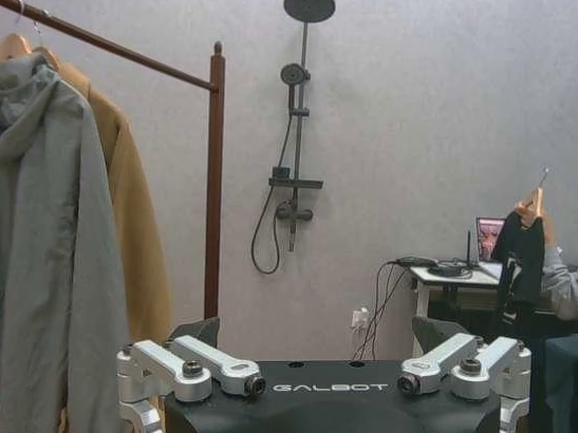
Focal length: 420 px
[request] Can you tell how far the spot at pixel (384, 88) is from the camera? Report lengths in m.
[reply] 2.22 metres
[request] dist the spot at pixel (367, 247) to the spot at pixel (175, 256)? Report lengths in m.
[reply] 1.06 metres
[request] Tell me the distance from the viewpoint to the spot at pixel (385, 200). Report lengths in m.
[reply] 2.26 metres
[request] how far is the spot at pixel (384, 88) from the spot at pixel (295, 139) in real life
Report lengths in m.
[reply] 0.54 metres
[request] camera to the spot at pixel (367, 247) distance pls
Report lengths in m.
[reply] 2.28 metres
[request] What's the as-the-crow-flies distance from the spot at pixel (325, 137) to the spot at pixel (157, 190)? Report lengths in m.
[reply] 0.96 metres
